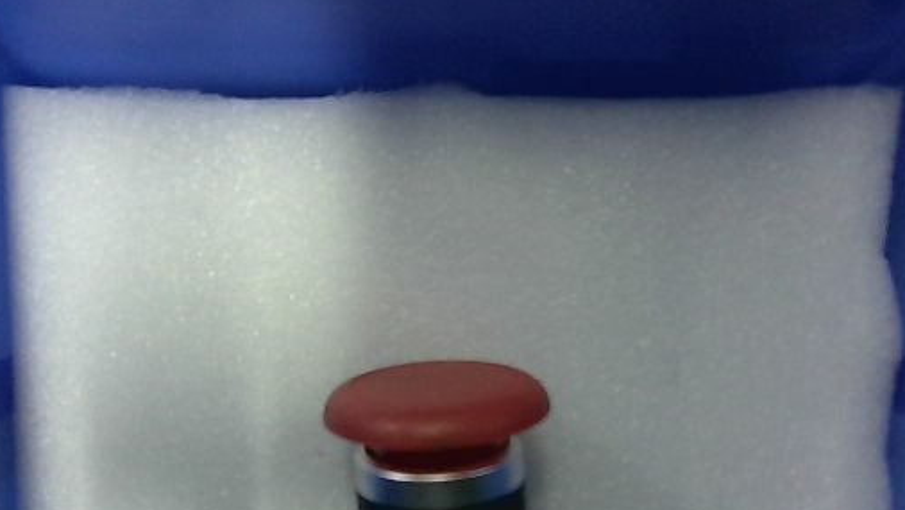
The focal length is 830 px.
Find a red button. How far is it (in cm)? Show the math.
Location: (440, 416)
Opposite edges: (324, 416), (544, 416)
Size in the image = 544 - 324 = 220 px
True size ≈ 3.6 cm
Distance = focal length * true size / size in the image = 830 * 3.6 / 220 = 13.6 cm
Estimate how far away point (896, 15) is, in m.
0.142
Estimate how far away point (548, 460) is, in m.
0.166
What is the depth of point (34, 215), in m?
0.162
